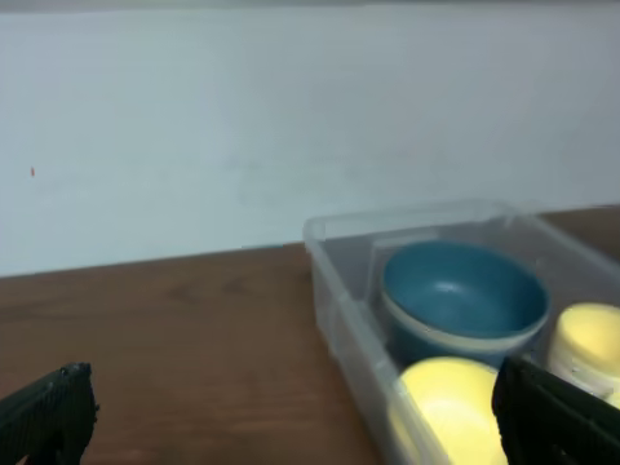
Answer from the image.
Please tell me the depth of the blue bowl located at <464, 296> as seen from the camera.
Answer:
20.6 in.
What distance separates the surface at <465, 423> from the camera?
Answer:
15.1 in.
Q: distance between the blue bowl located at <464, 296> and the container located at <336, 291>?
Answer:
8.8 in.
How long would a straight line from the white wall located at <193, 116> to the surface at <376, 308> be?
Answer:
14.2 in.
